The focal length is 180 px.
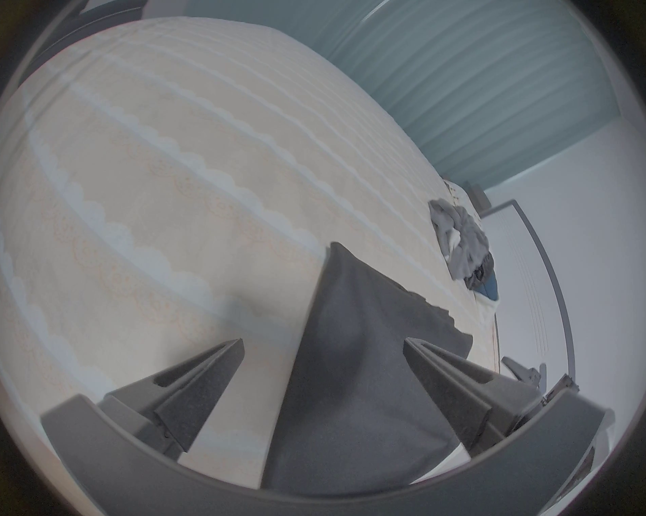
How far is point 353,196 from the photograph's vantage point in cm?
21.7

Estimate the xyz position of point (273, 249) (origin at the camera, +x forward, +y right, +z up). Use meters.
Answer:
(0.128, -0.037, 0.006)

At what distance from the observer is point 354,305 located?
0.146m

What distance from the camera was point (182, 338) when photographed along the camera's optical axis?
74 millimetres

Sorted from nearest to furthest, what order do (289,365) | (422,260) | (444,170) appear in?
(289,365), (422,260), (444,170)

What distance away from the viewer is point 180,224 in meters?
0.092

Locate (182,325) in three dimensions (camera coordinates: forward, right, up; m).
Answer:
(0.077, -0.077, -0.037)

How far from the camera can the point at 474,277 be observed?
451 mm

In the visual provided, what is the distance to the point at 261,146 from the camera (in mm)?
152

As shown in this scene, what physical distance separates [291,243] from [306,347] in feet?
0.260

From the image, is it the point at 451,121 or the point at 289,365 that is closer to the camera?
the point at 289,365

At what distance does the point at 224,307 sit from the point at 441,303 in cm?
34.9

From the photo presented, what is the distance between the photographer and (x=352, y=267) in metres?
0.159

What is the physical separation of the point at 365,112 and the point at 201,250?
0.608 m

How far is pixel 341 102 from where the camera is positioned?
0.353 m

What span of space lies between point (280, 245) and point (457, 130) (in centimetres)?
165.1

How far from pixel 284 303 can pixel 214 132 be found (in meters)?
0.166

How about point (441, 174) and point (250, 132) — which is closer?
point (250, 132)

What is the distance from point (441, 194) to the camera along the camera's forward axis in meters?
0.716

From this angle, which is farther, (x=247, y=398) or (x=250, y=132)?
(x=250, y=132)

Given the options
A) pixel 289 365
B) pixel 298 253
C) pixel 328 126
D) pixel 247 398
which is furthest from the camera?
pixel 328 126

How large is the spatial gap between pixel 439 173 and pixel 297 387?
1825 mm

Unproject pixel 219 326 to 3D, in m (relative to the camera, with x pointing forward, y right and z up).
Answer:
(0.089, -0.060, -0.040)
